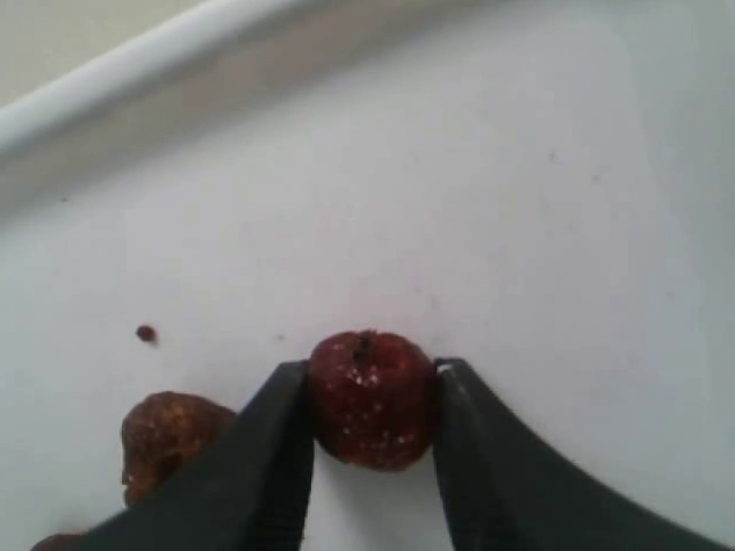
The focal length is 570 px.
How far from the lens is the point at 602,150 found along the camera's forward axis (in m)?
0.101

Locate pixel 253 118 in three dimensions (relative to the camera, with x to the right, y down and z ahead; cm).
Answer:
(-2.2, -3.1, 11.0)

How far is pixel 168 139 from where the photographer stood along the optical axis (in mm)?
115

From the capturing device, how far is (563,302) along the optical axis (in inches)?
4.45

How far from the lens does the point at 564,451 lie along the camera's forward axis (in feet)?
0.413

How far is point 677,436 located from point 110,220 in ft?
0.418

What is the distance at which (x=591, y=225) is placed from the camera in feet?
0.350

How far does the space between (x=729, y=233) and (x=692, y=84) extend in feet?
0.091

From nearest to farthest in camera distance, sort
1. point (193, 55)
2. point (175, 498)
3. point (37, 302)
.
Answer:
point (175, 498) → point (193, 55) → point (37, 302)

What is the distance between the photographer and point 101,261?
129 mm

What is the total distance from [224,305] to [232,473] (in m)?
0.056

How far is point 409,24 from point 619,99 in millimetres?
39

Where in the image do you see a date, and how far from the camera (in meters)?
[368,406], 0.105 meters

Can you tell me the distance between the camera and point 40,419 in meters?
0.151

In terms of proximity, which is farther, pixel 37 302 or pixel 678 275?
pixel 37 302

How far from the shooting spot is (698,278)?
10.7 centimetres

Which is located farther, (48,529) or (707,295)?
(48,529)

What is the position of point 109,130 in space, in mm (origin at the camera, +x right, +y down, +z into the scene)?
(-53, -30, 116)
